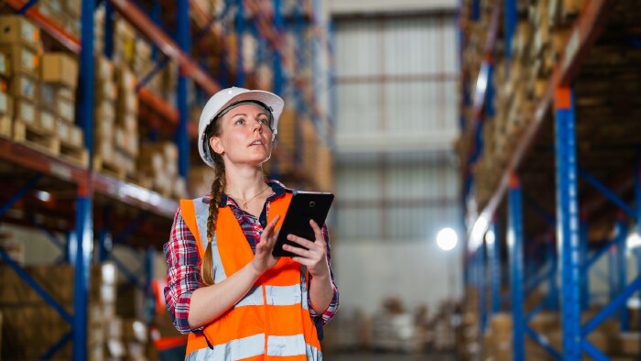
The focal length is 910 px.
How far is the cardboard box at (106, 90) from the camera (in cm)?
801.6
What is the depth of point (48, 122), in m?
6.773
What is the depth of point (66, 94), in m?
7.172
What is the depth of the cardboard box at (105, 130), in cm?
794.5
